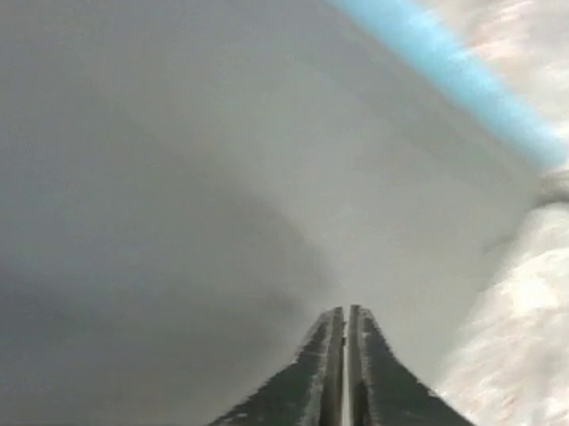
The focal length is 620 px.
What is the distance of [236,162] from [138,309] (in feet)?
0.144

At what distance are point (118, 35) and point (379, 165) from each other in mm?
74

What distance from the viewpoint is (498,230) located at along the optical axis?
0.187 metres

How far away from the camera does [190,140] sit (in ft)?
0.518

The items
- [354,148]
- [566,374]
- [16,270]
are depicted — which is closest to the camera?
[16,270]

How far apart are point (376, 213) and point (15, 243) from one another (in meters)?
0.091

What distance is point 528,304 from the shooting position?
9.58 inches

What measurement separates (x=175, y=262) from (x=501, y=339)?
146 mm

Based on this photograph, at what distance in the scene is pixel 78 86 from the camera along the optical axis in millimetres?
149

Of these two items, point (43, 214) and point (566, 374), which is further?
point (566, 374)

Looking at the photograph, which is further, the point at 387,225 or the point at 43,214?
the point at 387,225

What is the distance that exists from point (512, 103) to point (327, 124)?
0.102m

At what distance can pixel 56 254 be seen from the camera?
149 millimetres

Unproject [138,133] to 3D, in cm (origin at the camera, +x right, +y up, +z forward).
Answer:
(-3.4, 1.9, 15.4)

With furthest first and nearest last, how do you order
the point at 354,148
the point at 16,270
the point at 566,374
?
1. the point at 566,374
2. the point at 354,148
3. the point at 16,270

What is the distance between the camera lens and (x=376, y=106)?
0.171m

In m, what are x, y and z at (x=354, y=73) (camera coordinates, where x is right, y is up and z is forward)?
(0.019, 0.038, 0.169)

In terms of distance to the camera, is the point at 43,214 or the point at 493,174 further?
the point at 493,174

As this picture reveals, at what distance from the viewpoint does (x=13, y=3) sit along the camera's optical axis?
14.4 centimetres

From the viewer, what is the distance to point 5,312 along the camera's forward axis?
14.7cm

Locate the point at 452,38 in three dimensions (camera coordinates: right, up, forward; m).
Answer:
(0.061, 0.063, 0.223)

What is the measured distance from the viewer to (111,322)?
0.155 meters

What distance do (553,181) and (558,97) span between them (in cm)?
3.3
